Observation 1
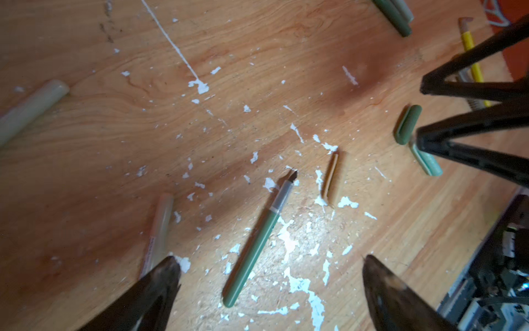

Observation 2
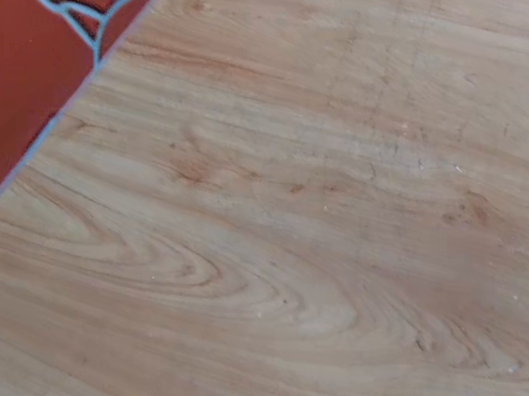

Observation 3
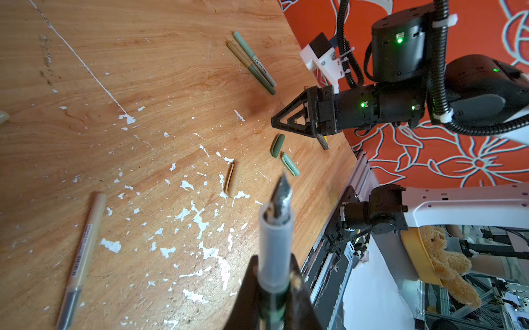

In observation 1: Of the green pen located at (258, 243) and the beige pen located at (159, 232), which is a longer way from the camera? green pen
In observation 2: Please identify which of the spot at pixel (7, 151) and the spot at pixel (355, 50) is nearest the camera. spot at pixel (355, 50)
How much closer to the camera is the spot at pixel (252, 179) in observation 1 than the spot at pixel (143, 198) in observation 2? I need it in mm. 185
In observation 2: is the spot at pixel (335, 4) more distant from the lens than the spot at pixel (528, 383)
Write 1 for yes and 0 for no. 1
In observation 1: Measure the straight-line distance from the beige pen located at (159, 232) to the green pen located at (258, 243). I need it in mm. 80
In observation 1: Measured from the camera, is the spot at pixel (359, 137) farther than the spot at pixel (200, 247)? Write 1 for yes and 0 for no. 1
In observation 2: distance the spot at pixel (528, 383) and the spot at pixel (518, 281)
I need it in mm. 54
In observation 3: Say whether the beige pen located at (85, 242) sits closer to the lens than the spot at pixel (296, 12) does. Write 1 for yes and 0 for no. 1
